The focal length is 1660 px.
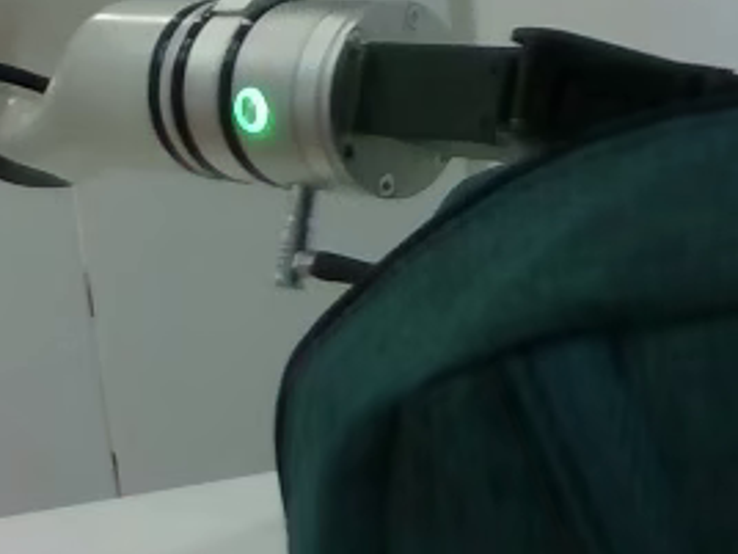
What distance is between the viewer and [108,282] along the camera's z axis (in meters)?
1.518

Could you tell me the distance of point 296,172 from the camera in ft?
1.596

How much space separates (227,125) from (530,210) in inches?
8.55

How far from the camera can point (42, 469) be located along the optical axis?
1559mm

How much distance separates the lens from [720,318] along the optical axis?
0.865 ft

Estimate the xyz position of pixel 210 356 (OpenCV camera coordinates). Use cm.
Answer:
(-14.8, 7.5, 155.1)

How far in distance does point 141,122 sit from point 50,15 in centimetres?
7.6

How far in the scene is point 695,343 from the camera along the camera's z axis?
26.3cm

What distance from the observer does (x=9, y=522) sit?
0.856 meters

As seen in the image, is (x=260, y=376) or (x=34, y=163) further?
(x=260, y=376)

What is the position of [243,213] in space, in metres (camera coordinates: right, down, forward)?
(-0.114, -0.058, 1.516)

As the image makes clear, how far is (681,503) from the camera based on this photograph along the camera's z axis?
263mm

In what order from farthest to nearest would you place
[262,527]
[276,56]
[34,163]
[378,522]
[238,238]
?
[238,238] > [262,527] > [34,163] > [276,56] > [378,522]

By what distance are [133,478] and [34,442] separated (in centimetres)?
9.9

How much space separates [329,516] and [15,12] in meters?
0.343

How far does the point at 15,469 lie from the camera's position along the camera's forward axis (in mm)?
1555

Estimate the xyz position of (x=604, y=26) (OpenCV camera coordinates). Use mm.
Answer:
(166, -177, 1189)

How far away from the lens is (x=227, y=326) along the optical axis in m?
1.545

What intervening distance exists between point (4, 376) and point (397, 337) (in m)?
1.298

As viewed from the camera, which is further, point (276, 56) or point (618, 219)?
point (276, 56)

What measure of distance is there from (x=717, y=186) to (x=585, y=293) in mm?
33

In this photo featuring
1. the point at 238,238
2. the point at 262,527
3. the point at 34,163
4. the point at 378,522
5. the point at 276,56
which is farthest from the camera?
the point at 238,238
